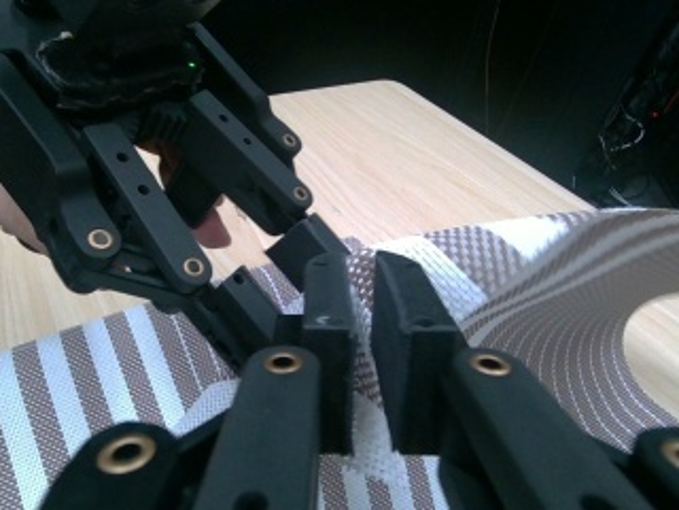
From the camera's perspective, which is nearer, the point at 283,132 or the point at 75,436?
the point at 283,132

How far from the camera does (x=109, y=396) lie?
231mm

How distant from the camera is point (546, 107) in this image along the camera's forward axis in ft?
4.632

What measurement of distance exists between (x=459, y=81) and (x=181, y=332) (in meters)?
1.314

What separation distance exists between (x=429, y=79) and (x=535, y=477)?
4.495 ft

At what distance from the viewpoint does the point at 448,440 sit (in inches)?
2.86

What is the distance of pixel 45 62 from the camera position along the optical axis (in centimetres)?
11.7

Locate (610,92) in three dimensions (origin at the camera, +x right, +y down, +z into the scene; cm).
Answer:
(74.0, -44.6, 130.3)

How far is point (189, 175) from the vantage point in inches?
6.72

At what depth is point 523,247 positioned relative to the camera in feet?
0.459

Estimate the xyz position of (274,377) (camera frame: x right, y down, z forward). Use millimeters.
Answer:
(-9, 18, 66)

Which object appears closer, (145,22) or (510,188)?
(145,22)

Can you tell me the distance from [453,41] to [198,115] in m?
1.288

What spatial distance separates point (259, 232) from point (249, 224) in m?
0.014

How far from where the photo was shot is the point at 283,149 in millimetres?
164

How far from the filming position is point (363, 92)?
0.596 meters
